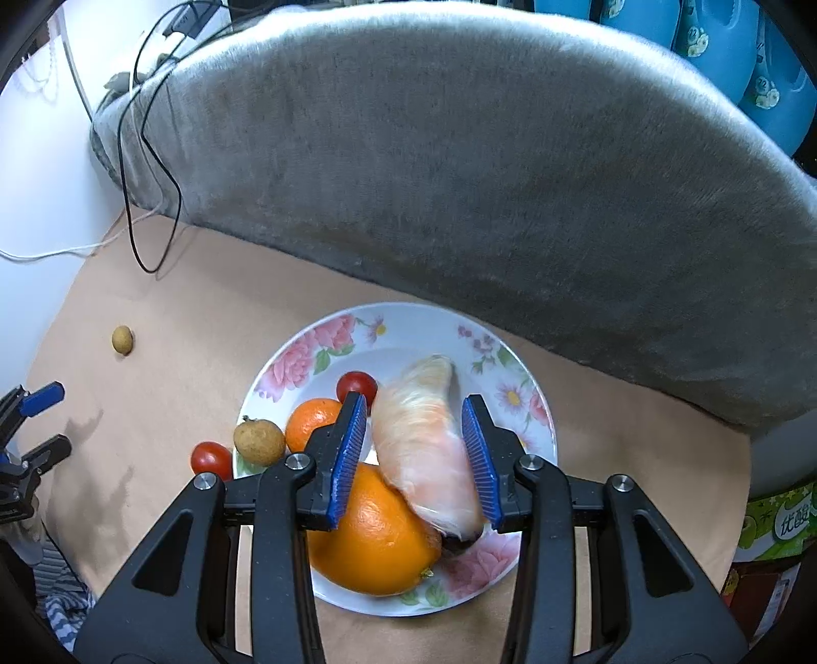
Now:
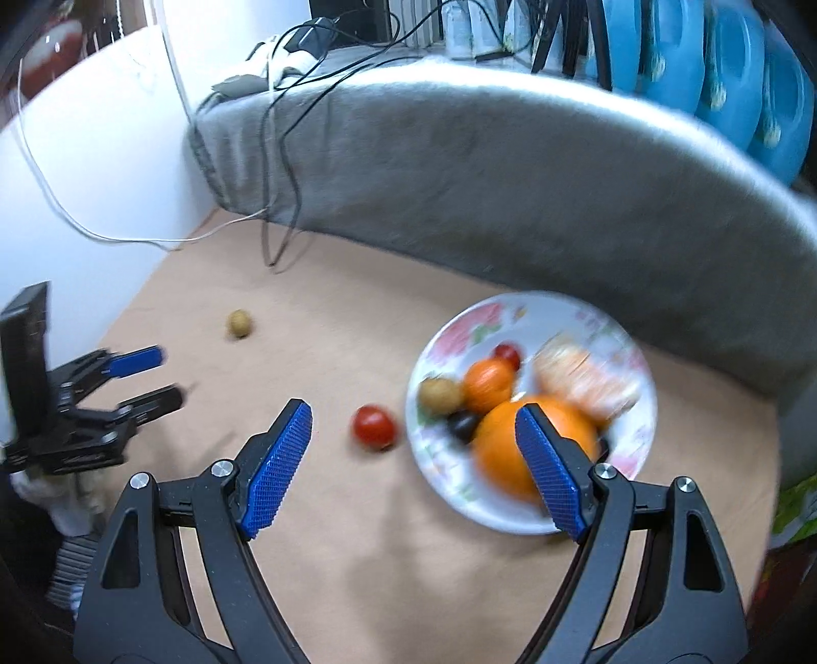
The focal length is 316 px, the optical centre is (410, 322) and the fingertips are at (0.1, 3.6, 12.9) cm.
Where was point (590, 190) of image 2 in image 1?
[454, 150]
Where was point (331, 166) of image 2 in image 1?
[187, 159]
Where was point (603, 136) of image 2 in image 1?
[464, 56]
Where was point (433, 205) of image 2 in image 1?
[277, 192]
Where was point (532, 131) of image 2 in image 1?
[353, 72]
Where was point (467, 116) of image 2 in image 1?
[275, 74]
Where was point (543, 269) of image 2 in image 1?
[416, 266]
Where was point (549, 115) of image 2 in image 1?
[373, 42]
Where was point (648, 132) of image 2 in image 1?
[549, 40]
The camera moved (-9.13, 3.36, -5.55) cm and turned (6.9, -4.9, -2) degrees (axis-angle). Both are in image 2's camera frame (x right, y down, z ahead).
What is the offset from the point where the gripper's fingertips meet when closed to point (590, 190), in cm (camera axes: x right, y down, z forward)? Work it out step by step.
In image 1: (454, 150)
Lens distortion: too large to triangulate
Depth ~ 17.6 cm
Right of the camera ~ 12.2 cm
Down from the camera ~ -9.0 cm
From the fingertips = (right, down, depth) - fingertips = (12.2, -9.0, 17.6) - (0.1, 3.6, 12.9) = (12.1, -12.6, 4.7) cm
Between the fingers? no
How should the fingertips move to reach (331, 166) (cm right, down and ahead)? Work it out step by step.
In image 1: (187, 159)
Lens distortion: too large to triangulate
Depth ~ 28.2 cm
Right of the camera ~ -8.0 cm
Down from the camera ~ -15.7 cm
From the fingertips = (right, down, depth) - fingertips = (-8.0, -15.7, 28.2) - (0.1, 3.6, 12.9) = (-8.1, -19.3, 15.3) cm
Between the fingers? no
